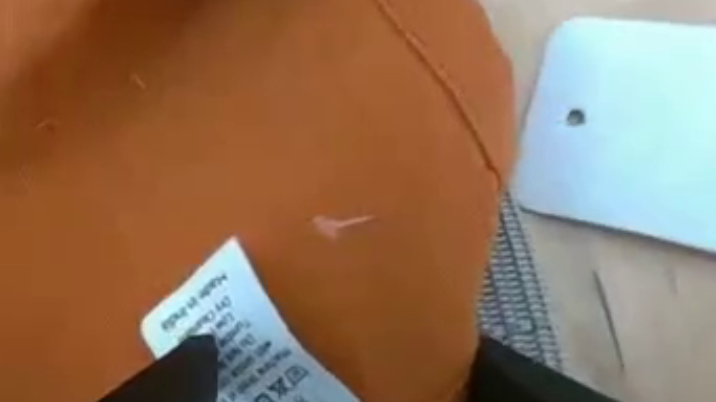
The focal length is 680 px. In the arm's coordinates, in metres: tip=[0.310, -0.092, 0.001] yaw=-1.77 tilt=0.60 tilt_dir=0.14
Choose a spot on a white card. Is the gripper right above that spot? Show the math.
White card: pixel (698, 145)
Going straight down, the gripper lands at: (339, 359)
Error right in the picture ~ 0.059 m
Error up in the picture ~ 0.034 m
Picture right, in the arm's axes = (cos(yaw), sin(yaw)) = (cos(-1.77), sin(-1.77)) = (-0.198, -0.980)
Picture up, in the arm's axes = (-sin(yaw), cos(yaw)) = (0.980, -0.198)
Move = error right * picture right + error up * picture up = 0.059 * (-0.198, -0.980) + 0.034 * (0.980, -0.198) = (0.022, -0.065) m
Goal = tip + move = (0.310, -0.092) + (0.022, -0.065) = (0.332, -0.157) m
Length of the move = sqrt(0.022**2 + (-0.065)**2) = 0.069 m
Lined up (within 0.02 m)? 0.069 >= 0.02, so no
